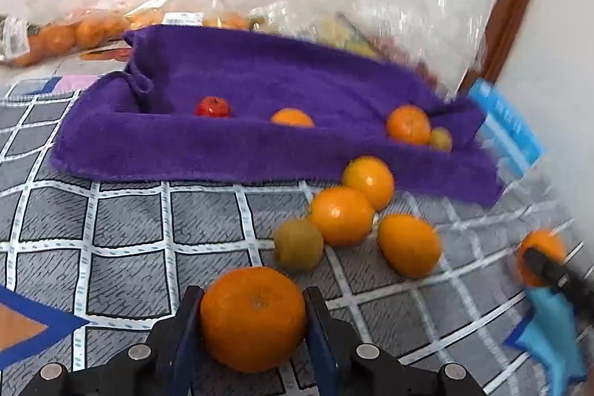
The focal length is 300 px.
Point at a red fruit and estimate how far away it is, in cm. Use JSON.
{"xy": [212, 107], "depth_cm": 19.3}
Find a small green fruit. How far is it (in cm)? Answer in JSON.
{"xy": [440, 138], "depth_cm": 24.2}
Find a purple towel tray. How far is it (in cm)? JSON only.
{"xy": [208, 160], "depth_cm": 16.5}
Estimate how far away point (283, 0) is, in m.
0.33
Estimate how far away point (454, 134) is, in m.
0.26
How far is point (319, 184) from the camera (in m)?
0.19
